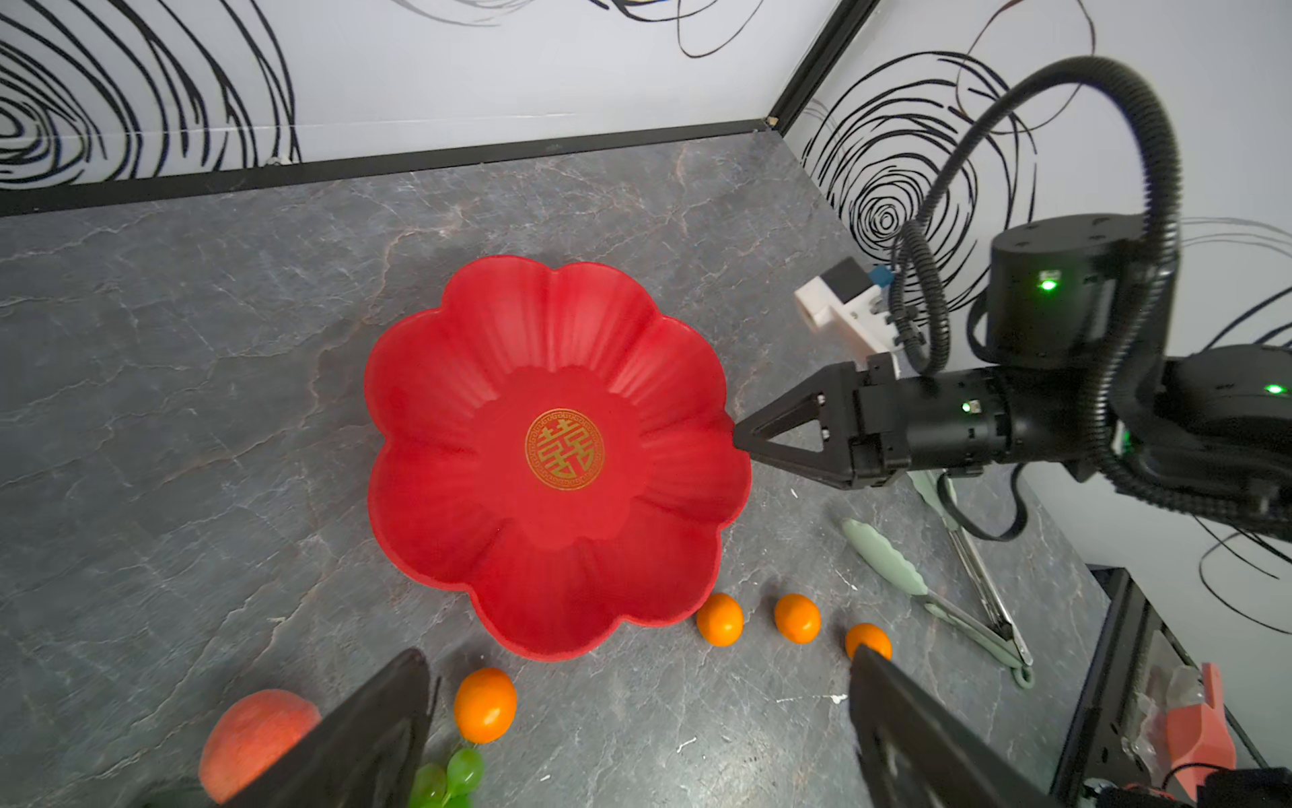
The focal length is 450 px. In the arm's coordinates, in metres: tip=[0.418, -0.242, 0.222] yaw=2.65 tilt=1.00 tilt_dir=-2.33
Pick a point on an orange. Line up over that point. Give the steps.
Orange: pixel (486, 694)
Going straight down, the gripper lands at: (500, 666)
Offset right in the image ≈ -0.009 m
Offset up in the image ≈ -0.011 m
Image right, in the arm's axes = (cos(yaw), sin(yaw)) = (cos(2.65), sin(2.65)) = (-0.882, 0.472)
Image up, in the arm's axes = (-sin(yaw), cos(yaw)) = (-0.472, -0.882)
Move = offset right × image right + offset up × image up = -0.009 × (-0.882, 0.472) + (-0.011) × (-0.472, -0.882) = (0.013, 0.005) m
Goal = tip + move = (0.418, -0.242) + (0.013, 0.005) = (0.431, -0.237) m
Length of the move = √(0.013² + 0.005²) = 0.014 m
Lined up to begin with (within 0.02 m)? 0.014 < 0.02, so yes
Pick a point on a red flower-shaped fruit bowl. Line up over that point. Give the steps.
Red flower-shaped fruit bowl: pixel (558, 489)
Going straight down, the gripper lands at: (500, 666)
Offset right in the image ≈ 0.026 m
Offset up in the image ≈ 0.104 m
Image right, in the arm's axes = (cos(yaw), sin(yaw)) = (cos(2.65), sin(2.65)) = (-0.882, 0.472)
Image up, in the arm's axes = (-sin(yaw), cos(yaw)) = (-0.472, -0.882)
Move = offset right × image right + offset up × image up = 0.026 × (-0.882, 0.472) + 0.104 × (-0.472, -0.882) = (-0.072, -0.079) m
Goal = tip + move = (0.418, -0.242) + (-0.072, -0.079) = (0.346, -0.321) m
Length of the move = √((-0.072)² + (-0.079)²) = 0.107 m
Lined up to begin with (within 0.02 m)? 0.107 ≥ 0.02, so no
